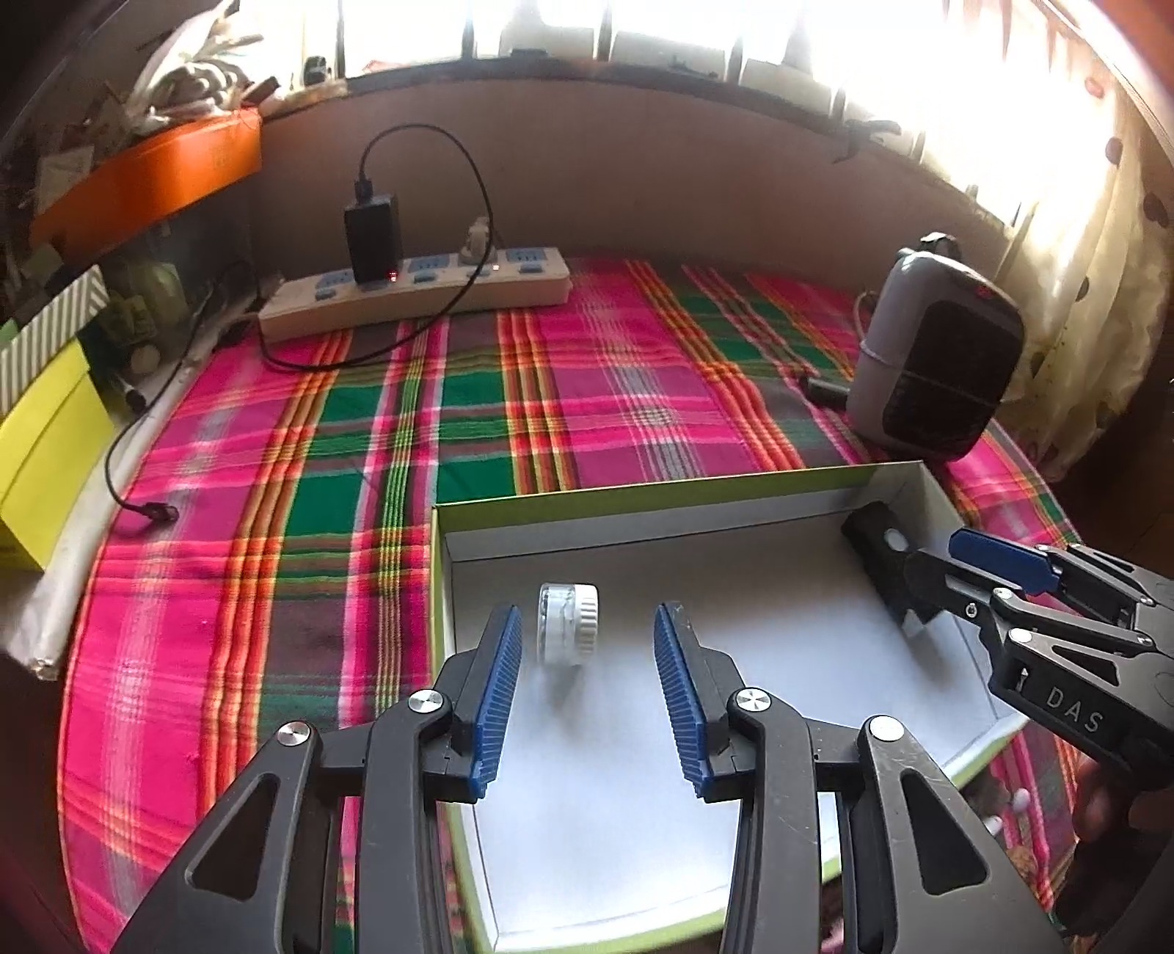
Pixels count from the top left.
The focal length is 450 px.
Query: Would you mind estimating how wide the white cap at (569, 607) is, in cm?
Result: 1.8
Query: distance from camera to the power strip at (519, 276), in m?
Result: 0.307
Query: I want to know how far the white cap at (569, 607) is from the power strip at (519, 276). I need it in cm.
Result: 26.7
